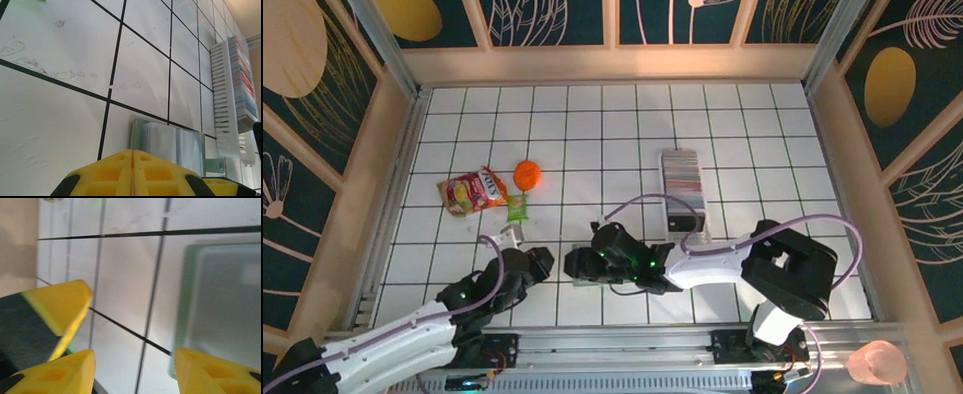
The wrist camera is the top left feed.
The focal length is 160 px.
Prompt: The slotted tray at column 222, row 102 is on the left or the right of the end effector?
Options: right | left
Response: right

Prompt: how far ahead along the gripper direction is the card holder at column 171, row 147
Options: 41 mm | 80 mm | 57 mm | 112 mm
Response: 80 mm

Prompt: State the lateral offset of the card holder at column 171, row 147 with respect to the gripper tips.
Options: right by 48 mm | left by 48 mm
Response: right by 48 mm

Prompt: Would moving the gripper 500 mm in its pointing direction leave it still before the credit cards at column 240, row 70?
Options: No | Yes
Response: No

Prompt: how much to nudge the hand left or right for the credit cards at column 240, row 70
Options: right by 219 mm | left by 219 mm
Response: right by 219 mm

